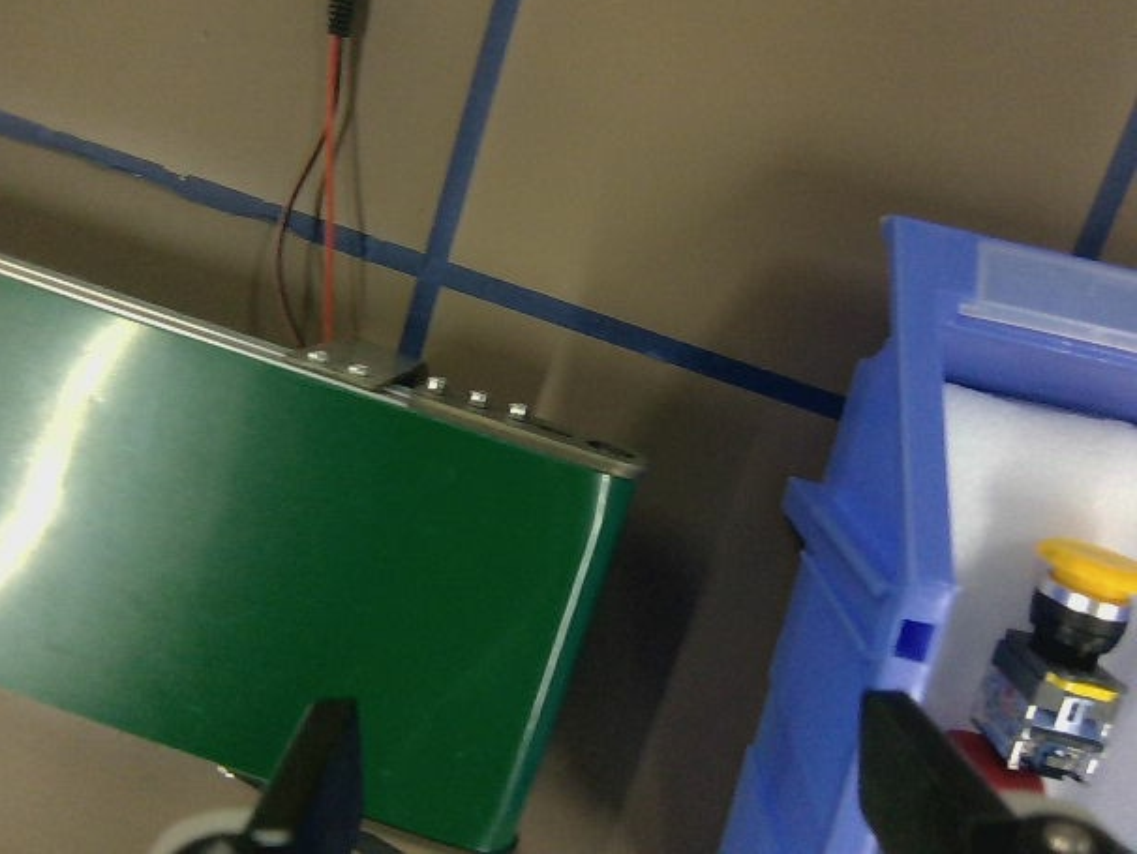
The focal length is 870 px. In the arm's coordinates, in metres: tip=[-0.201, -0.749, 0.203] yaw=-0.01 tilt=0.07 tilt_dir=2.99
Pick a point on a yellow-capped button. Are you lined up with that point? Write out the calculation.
Yellow-capped button: at (1066, 652)
Spot straight below the gripper: (606, 535)
Offset right in the picture ≈ 0.157 m
Offset up in the picture ≈ -0.046 m
Picture right, in the arm's axes = (cos(yaw), sin(yaw)) = (cos(-0.01), sin(-0.01)) = (1.000, -0.010)
Picture up, in the arm's axes = (-sin(yaw), cos(yaw)) = (0.010, 1.000)
Move = offset right × picture right + offset up × picture up = 0.157 × (1.000, -0.010) + (-0.046) × (0.010, 1.000) = (0.157, -0.048) m
Target = tip + move = (-0.201, -0.749) + (0.157, -0.048) = (-0.044, -0.797) m
Distance to move = √(0.157² + (-0.048)²) = 0.164 m
Lined up (within 0.02 m)? 0.164 ≥ 0.02, so no
